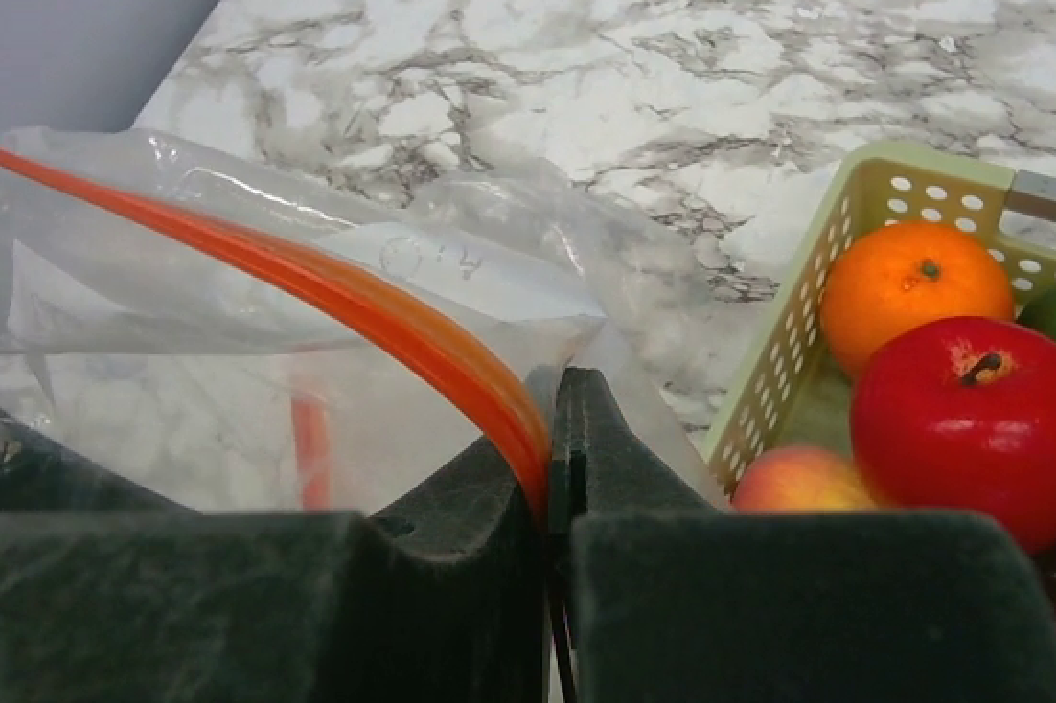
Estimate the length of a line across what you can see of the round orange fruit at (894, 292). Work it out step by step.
Real size ~ 7.2 cm
Opposite edges: (821, 322), (992, 254)
Size in the image = sqrt((992 - 821)**2 + (322 - 254)**2) = 184 px
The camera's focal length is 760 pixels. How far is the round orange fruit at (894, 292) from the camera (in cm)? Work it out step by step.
Distance = focal length * real size / size in the image = 760 * 7.2 / 184 = 29.7 cm
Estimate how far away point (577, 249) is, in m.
0.432
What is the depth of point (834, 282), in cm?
31.8
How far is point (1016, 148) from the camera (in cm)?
38.9
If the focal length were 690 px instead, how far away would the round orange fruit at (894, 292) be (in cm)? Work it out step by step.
Distance = focal length * real size / size in the image = 690 * 7.2 / 184 = 27.0 cm
